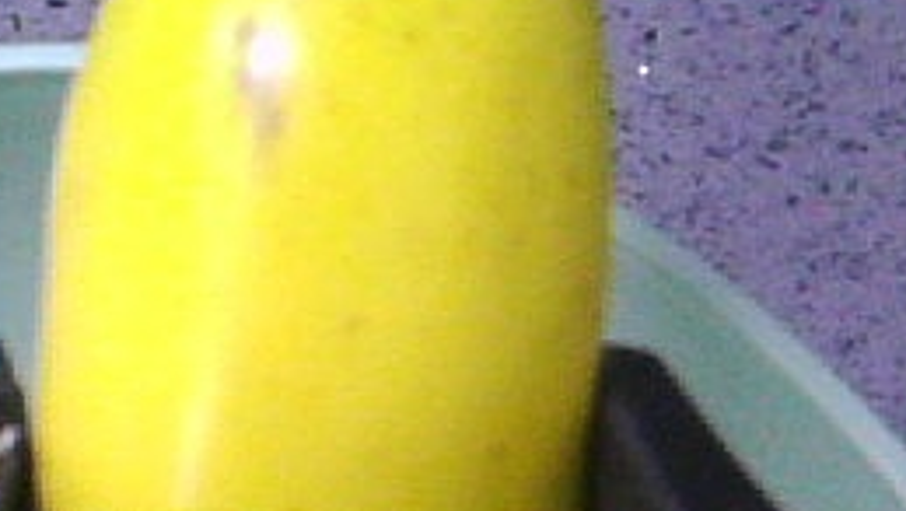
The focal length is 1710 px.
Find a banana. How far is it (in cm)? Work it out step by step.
Pixel: (330, 250)
Edge pixels: (48, 278), (599, 321)
Size in pixels = √((599 - 48)² + (321 - 278)²) = 553 px
Physical size ≈ 3.2 cm
Distance from the camera = focal length · physical size / size in pixels = 1710 · 3.2 / 553 = 9.9 cm
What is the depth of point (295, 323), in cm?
8.9
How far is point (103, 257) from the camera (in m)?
0.10
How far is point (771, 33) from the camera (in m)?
0.30
